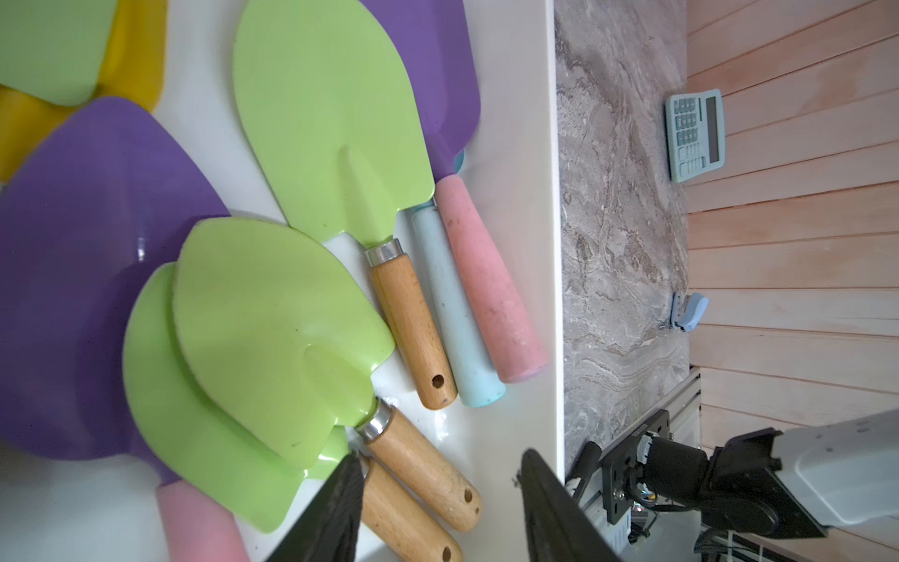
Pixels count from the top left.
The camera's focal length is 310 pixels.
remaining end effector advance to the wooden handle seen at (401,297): 7 centimetres.
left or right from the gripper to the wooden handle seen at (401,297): Left.
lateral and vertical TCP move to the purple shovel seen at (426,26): Left 1 centimetre, up 13 centimetres.
